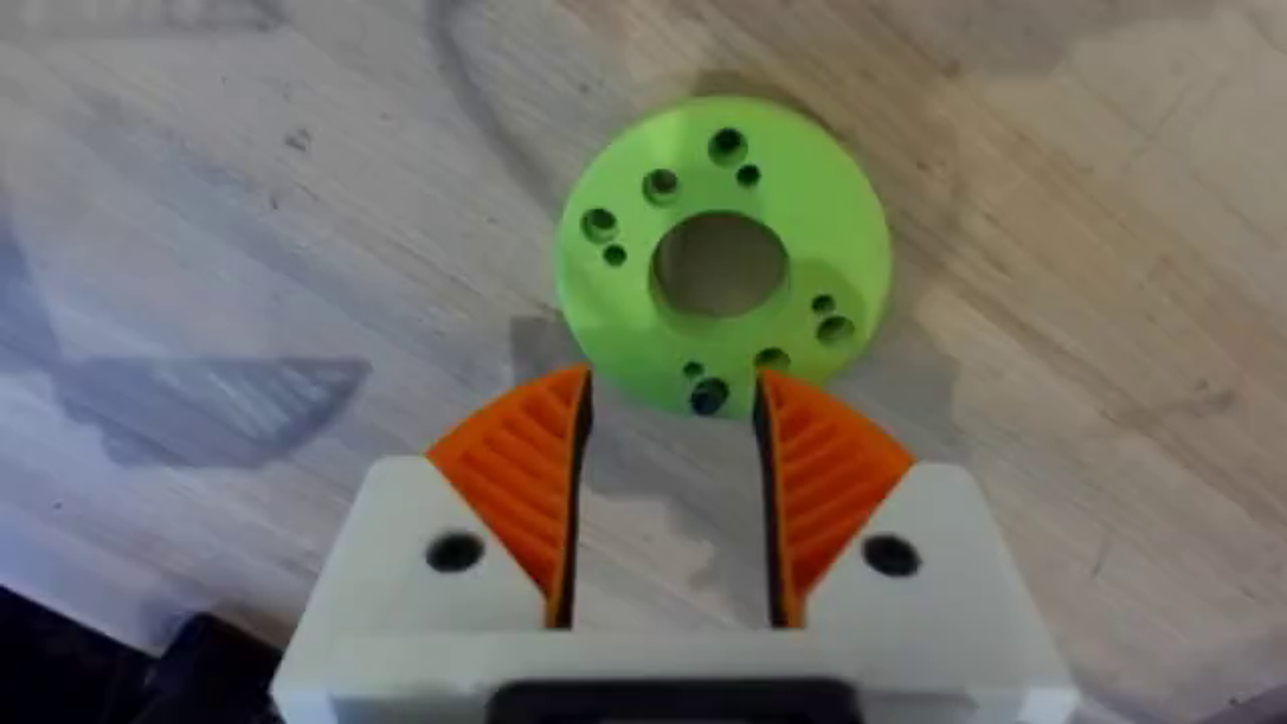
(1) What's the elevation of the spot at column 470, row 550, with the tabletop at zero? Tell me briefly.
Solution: It's 13.0cm up.
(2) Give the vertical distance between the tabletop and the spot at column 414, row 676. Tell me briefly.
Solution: It's 15.2cm up.
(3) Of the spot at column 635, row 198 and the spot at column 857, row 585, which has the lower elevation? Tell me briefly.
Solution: It's the spot at column 635, row 198.
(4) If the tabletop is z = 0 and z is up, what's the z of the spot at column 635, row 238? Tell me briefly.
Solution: It's 2.0cm up.
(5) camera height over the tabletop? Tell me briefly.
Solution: The camera is at 20.2cm.
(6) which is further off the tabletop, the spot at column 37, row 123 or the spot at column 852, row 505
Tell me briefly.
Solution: It's the spot at column 852, row 505.
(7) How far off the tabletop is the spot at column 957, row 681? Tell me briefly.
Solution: Its height is 14.8cm.
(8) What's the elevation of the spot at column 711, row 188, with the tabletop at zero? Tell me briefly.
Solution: It's 2.0cm up.
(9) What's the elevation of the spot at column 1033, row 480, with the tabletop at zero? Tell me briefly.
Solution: Its height is 0.0cm.
